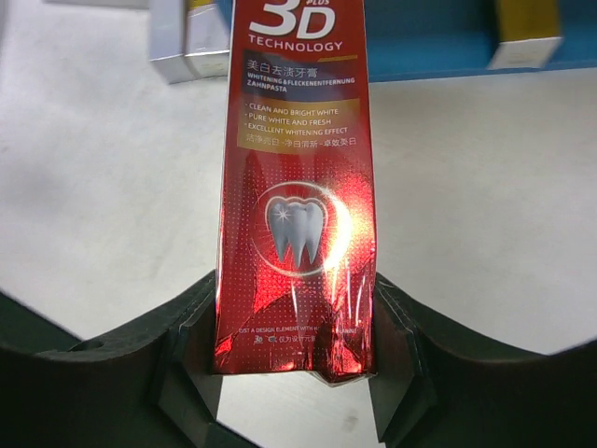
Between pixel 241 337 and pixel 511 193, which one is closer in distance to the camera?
pixel 241 337

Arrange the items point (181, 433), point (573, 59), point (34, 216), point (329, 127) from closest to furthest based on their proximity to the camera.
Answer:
point (181, 433) < point (329, 127) < point (573, 59) < point (34, 216)

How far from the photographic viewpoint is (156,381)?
0.07 metres

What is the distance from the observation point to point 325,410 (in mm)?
324

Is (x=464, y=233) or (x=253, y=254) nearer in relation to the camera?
(x=253, y=254)

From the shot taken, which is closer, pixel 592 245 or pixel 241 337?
pixel 241 337

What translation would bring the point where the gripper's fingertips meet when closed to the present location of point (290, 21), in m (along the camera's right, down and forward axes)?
(0.000, -0.103, 0.002)

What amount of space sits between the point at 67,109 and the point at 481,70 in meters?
0.46

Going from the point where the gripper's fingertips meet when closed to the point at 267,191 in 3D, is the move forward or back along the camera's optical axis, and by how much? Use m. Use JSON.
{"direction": "back", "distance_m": 0.018}

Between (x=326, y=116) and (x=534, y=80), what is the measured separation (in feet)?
1.05

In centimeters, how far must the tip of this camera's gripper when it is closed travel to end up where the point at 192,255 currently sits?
24.4

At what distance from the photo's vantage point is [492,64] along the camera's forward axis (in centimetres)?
34.5

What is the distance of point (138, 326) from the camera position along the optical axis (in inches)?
3.40

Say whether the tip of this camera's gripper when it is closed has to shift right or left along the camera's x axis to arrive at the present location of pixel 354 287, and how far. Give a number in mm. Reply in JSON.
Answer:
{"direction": "right", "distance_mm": 22}

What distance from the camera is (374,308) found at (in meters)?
0.11

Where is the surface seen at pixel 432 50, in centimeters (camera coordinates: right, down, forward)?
(13.7, -17.3, 36.8)

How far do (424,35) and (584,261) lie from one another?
26.1 cm

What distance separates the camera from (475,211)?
33.9 cm

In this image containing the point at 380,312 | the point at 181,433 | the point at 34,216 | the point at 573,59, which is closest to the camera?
the point at 181,433

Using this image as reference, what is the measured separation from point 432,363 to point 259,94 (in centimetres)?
11.3

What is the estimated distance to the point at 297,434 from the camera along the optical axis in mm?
324

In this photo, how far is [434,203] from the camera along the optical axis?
1.134ft

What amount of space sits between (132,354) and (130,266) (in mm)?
347

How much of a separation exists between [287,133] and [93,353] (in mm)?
100

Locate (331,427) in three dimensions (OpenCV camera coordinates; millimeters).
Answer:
(31, 180, 321)

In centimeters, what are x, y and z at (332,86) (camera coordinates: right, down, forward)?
(1.4, -5.5, 14.7)

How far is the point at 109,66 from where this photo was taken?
0.43 metres
